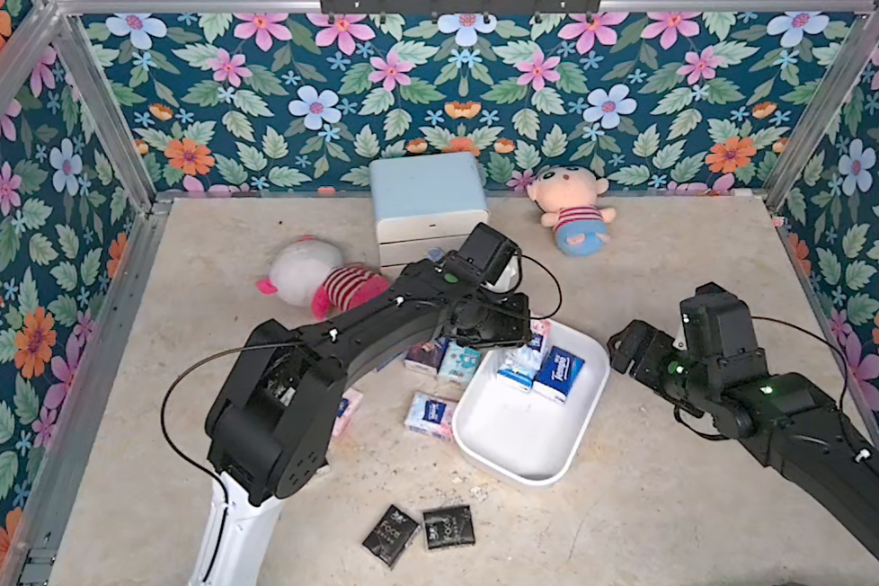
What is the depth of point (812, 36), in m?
1.019
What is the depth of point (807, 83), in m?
1.091
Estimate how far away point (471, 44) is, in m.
1.030
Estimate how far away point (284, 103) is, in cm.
111.2
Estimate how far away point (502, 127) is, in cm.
115.5
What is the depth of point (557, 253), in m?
1.128
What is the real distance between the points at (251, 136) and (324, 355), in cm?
70.7
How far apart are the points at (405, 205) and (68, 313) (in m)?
0.560
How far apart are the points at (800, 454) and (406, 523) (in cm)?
47.3
